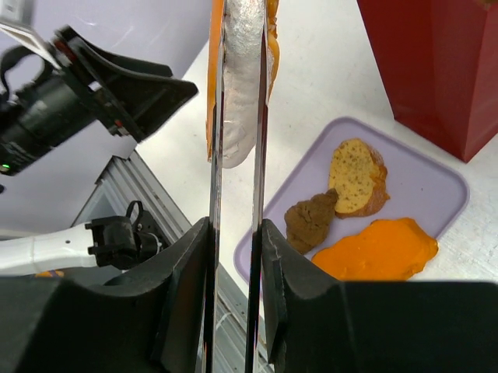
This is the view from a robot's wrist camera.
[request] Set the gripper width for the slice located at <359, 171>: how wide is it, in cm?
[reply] 7.7 cm
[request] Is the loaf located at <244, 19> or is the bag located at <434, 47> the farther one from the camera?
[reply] the bag
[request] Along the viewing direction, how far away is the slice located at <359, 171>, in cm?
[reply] 42.4 cm
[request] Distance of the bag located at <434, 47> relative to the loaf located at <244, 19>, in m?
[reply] 0.175 m
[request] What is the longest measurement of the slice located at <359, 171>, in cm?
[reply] 11.3 cm
